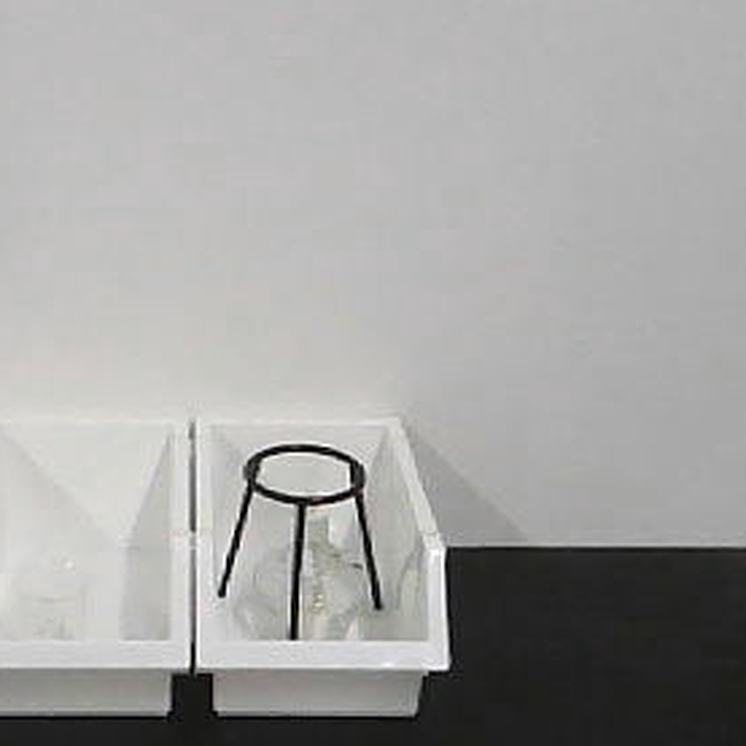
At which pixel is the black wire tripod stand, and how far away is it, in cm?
(254, 459), 98.9 cm
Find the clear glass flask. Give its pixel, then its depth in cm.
(335, 604), 92.0 cm
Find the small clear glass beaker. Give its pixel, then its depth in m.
(52, 585), 0.970 m
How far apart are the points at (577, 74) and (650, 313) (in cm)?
18.5
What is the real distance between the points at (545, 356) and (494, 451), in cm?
8.0
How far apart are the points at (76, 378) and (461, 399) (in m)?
0.285
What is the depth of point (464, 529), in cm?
102.9
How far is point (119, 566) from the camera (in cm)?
101.3
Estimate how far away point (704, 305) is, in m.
0.965
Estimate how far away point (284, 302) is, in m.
0.958
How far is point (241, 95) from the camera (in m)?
0.895
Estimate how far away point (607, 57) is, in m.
0.891
